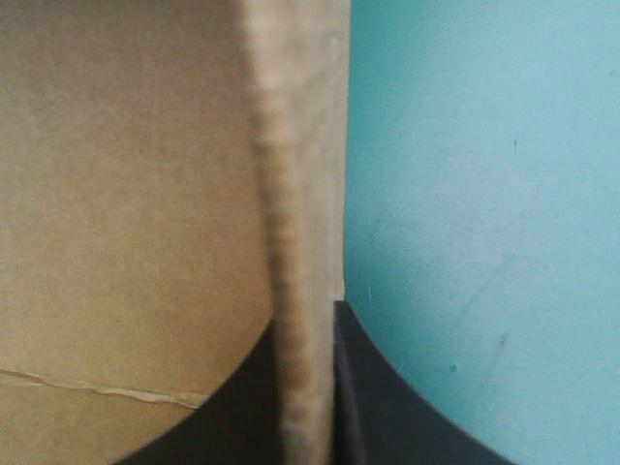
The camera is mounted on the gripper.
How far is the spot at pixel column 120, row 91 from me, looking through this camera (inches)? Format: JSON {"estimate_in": 7.6}
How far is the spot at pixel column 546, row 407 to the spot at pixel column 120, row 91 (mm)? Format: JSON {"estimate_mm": 313}
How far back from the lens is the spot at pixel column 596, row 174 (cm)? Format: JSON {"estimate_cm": 34.3}
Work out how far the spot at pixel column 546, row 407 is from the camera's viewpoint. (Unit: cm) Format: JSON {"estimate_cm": 31.3}
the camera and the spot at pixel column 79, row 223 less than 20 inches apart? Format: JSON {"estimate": true}
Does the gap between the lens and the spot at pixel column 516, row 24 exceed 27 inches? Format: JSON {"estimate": false}
